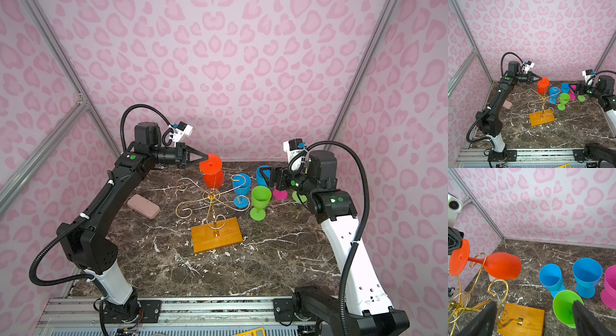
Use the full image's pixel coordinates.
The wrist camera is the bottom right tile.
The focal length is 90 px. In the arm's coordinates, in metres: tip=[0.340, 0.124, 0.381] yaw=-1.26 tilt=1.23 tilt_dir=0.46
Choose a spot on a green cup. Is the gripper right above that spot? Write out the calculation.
Green cup: pixel (565, 307)
Spot straight below the gripper: (569, 333)
Error right in the picture ≈ 0.014 m (measured parallel to the ground, though from here the point appears left of the landing spot)
Error up in the picture ≈ 0.051 m
Picture right, in the arm's axes = (cos(yaw), sin(yaw)) = (cos(-1.26), sin(-1.26)) = (0.306, -0.952)
Picture up, in the arm's axes = (-sin(yaw), cos(yaw)) = (0.952, 0.306)
Move = error right × picture right + error up × picture up = 0.014 × (0.306, -0.952) + 0.051 × (0.952, 0.306) = (0.053, 0.002) m
New position = tip + move = (0.340, 0.124) + (0.053, 0.002) = (0.393, 0.126) m
Distance to move = √(0.053² + 0.002²) = 0.053 m
Lined up (within 0.02 m)? 0.053 ≥ 0.02, so no
